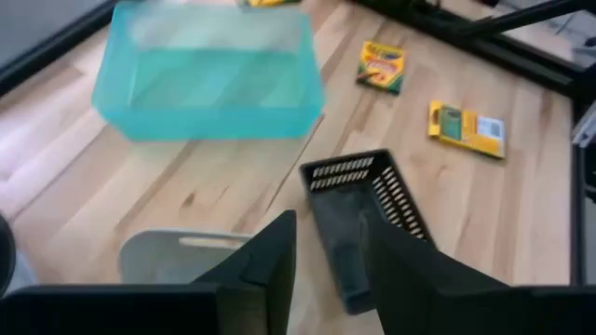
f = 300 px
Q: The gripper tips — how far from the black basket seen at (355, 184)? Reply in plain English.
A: roughly 277 millimeters
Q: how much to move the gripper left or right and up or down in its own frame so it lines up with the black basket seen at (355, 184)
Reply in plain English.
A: Move 58 millimeters right and 91 millimeters down.
